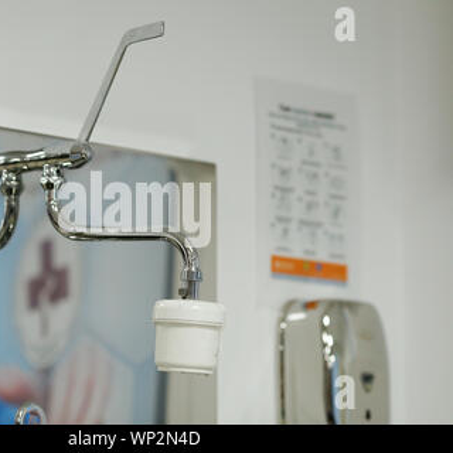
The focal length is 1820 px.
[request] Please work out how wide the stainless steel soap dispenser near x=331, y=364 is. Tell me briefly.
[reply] Close to 0.13 m.
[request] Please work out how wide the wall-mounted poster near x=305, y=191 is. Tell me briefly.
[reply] Close to 0.12 m.
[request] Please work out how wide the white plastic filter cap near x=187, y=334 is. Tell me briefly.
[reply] Close to 0.07 m.
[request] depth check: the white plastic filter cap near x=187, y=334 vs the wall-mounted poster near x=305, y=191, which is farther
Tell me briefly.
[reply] Farther: the wall-mounted poster
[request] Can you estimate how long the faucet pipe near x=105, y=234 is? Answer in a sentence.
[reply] That's around 0.19 m.
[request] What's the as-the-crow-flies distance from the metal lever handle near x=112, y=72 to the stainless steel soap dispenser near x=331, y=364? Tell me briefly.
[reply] Straight line: 0.58 m.
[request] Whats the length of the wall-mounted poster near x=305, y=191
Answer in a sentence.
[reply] That's around 0.27 m.
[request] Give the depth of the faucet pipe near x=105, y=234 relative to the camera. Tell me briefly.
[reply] 1.80 m, roughly.
